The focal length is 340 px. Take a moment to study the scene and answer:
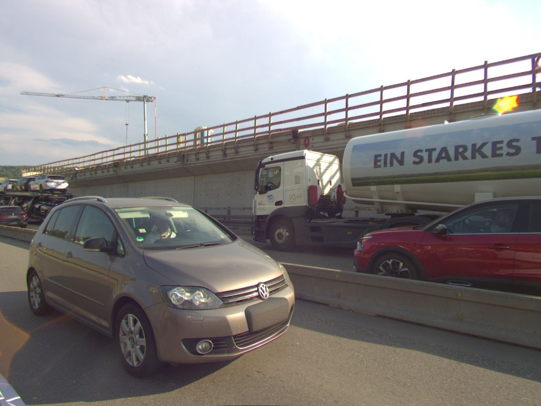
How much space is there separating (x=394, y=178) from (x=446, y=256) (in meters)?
3.84

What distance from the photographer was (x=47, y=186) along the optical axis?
2404 cm

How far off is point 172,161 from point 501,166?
21578 millimetres

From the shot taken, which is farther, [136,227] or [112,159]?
[112,159]

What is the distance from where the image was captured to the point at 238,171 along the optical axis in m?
21.9

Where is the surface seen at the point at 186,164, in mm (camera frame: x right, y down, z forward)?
(-6054, -2645, 23841)

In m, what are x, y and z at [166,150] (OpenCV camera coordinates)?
(-7.91, -3.87, 25.10)

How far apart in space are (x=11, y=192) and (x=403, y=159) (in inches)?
1283

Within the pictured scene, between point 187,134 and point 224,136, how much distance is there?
3816mm

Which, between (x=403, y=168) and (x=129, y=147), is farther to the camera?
(x=129, y=147)

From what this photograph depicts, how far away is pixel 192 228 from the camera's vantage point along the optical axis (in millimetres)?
4643

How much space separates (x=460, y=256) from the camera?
15.6ft

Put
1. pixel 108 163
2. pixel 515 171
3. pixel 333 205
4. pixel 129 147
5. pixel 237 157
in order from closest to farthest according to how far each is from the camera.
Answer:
pixel 515 171 → pixel 333 205 → pixel 237 157 → pixel 129 147 → pixel 108 163

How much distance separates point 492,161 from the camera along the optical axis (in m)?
7.12

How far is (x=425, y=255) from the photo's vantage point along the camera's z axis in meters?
5.12

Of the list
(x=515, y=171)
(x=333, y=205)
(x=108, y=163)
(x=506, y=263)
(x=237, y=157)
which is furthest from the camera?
(x=108, y=163)

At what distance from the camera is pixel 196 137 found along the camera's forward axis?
27162 mm

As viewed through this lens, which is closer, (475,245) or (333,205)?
(475,245)

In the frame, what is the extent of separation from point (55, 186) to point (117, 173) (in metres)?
6.26

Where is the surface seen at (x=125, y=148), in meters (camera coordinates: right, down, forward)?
(-12.81, -4.72, 29.12)

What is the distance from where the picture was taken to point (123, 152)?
2919cm

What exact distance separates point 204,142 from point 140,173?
6090mm

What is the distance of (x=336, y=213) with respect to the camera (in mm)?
11333
